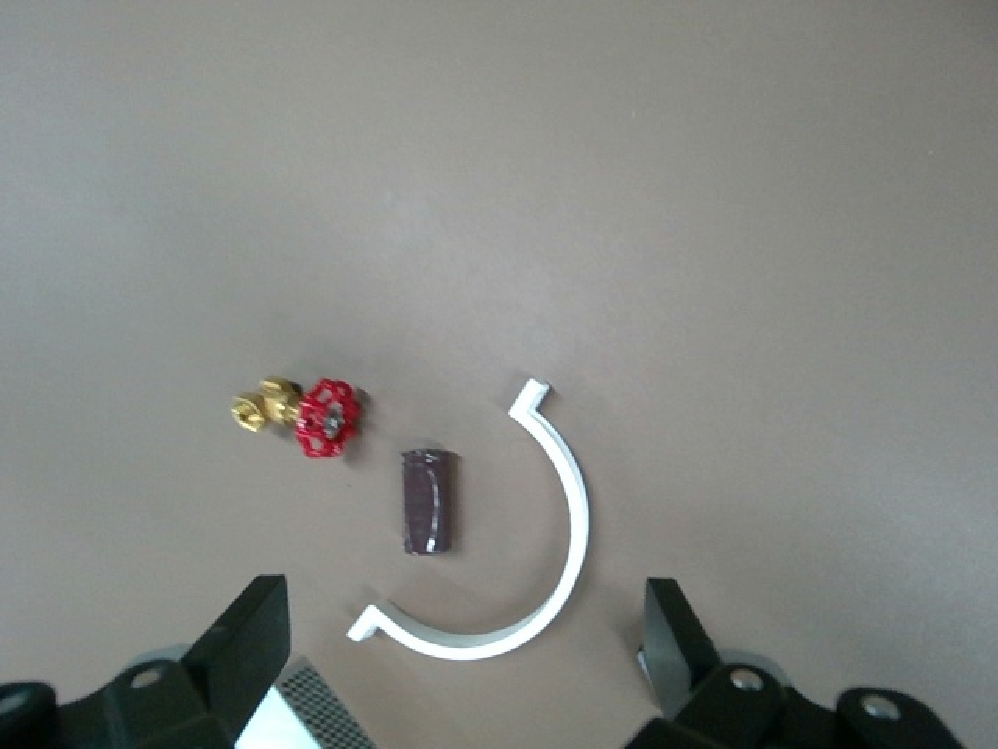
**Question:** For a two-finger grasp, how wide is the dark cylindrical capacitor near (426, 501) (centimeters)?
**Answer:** about 3.0 centimeters

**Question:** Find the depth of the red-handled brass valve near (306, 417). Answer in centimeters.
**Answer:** about 36.4 centimeters

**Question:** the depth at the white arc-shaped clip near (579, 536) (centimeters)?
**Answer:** about 34.6 centimeters

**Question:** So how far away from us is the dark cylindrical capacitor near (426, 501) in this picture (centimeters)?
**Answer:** about 36.7 centimeters

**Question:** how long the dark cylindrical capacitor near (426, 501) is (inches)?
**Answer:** about 2.5 inches

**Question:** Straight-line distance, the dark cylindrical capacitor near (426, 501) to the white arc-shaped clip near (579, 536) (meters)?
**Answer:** about 0.094 meters

